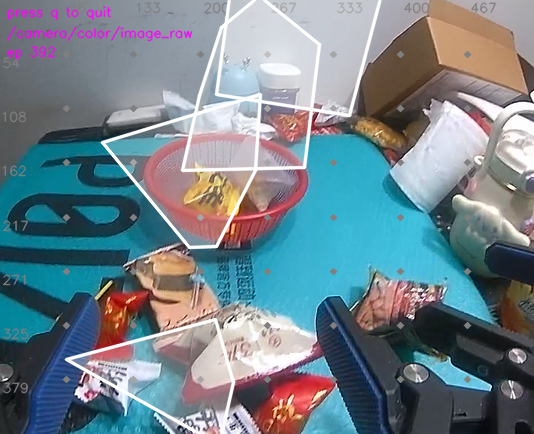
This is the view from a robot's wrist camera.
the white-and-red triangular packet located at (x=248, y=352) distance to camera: 8.6 inches
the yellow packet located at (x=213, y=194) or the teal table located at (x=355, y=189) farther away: The teal table
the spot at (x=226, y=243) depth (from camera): 15.2 inches
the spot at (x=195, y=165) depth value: 16.2 inches
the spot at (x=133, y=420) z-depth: 8.8 inches
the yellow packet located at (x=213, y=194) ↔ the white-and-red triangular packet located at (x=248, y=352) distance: 8.1 inches
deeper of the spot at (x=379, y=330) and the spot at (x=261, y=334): The spot at (x=379, y=330)
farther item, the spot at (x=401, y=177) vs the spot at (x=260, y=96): The spot at (x=260, y=96)
